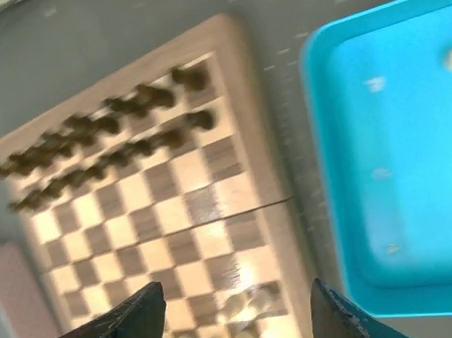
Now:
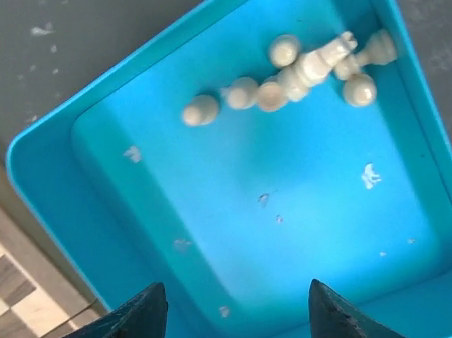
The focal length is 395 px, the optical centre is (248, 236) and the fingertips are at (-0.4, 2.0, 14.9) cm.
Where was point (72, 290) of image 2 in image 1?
[274, 182]
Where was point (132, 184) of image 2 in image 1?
[362, 108]
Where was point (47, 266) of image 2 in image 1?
[262, 155]
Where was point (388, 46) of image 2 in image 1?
out of view
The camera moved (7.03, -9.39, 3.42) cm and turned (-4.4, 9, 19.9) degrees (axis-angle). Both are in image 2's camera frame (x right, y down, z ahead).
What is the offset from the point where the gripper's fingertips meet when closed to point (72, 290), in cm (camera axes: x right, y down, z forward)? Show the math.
Same point in image 1: (274, 182)
Lens distortion: small
Without the rotation = (274, 182) rotated by (4.4, -9, -19.9) degrees = (187, 156)
Parallax in y = 156 - 290 = -134 px
Pixels from centre = 156 - 236 = -80 px
Depth = (focal length * move down - pixels from centre * move ahead) / parallax = (395 * (-9.39) - (-80) * 3.42) / (-134) = (-3709.05 - (-273.6)) / (-134) = -3435.45 / (-134) = 25.6 cm
Right of the camera = (x - centre x) * depth / focal length = (72 - 248) * 25.6 / 395 = -11.4 cm
Down from the camera = (y - centre y) * depth / focal length = (290 - 236) * 25.6 / 395 = 3.5 cm
Offset = (right, down, depth) - fingertips = (-11.4, 3.5, 25.6) - (-0.4, 2.0, 14.9) = (-11.0, 1.5, 10.7) cm
Between the fingers? no
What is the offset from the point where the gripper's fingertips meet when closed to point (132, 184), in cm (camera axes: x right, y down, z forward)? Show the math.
Same point in image 1: (362, 108)
Lens distortion: small
Without the rotation = (362, 108) rotated by (4.4, -9, -19.9) degrees = (246, 56)
Parallax in y = 56 - 184 = -128 px
Pixels from centre = 56 - 236 = -180 px
Depth = (focal length * move down - pixels from centre * move ahead) / parallax = (395 * (-9.39) - (-180) * 3.42) / (-128) = (-3709.05 - (-615.6)) / (-128) = -3093.45 / (-128) = 24.2 cm
Right of the camera = (x - centre x) * depth / focal length = (132 - 248) * 24.2 / 395 = -7.1 cm
Down from the camera = (y - centre y) * depth / focal length = (184 - 236) * 24.2 / 395 = -3.2 cm
Offset = (right, down, depth) - fingertips = (-7.1, -3.2, 24.2) - (-0.4, 2.0, 14.9) = (-6.7, -5.2, 9.3) cm
Between the fingers? no
